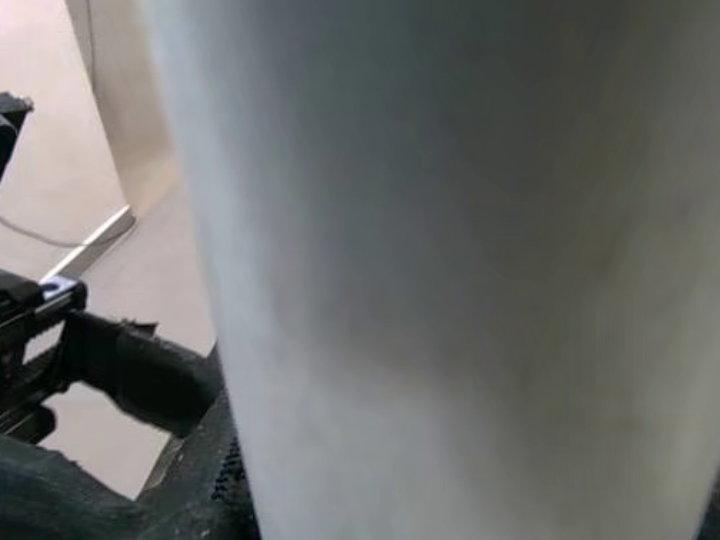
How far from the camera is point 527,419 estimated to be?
50 millimetres

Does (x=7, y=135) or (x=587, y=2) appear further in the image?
(x=7, y=135)

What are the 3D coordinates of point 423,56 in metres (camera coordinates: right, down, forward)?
(0.004, -0.015, 0.040)

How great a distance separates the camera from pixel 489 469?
0.052 metres

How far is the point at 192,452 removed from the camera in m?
0.070

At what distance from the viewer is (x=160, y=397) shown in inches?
7.13

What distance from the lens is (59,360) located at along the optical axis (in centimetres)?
18.4

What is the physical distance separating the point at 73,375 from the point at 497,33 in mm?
186

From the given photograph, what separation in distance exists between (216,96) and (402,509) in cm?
4.1

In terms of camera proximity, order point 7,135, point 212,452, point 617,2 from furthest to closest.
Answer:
point 7,135 → point 212,452 → point 617,2

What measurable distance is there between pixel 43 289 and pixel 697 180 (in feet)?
0.613

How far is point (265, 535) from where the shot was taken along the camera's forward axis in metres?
0.062

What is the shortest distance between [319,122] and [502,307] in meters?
0.020

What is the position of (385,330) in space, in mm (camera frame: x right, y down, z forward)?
(2, 5, 48)

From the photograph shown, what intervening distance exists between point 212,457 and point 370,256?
0.037 metres

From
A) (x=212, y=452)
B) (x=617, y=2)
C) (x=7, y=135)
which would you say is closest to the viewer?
(x=617, y=2)

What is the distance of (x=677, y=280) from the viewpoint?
0.045 m

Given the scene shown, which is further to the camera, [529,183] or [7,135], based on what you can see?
[7,135]

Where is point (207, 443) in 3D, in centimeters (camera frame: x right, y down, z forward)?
(-1.8, 2.1, 7.1)

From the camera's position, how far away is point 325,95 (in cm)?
4.2

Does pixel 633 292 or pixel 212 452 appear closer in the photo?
pixel 633 292

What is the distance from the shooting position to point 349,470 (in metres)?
0.056
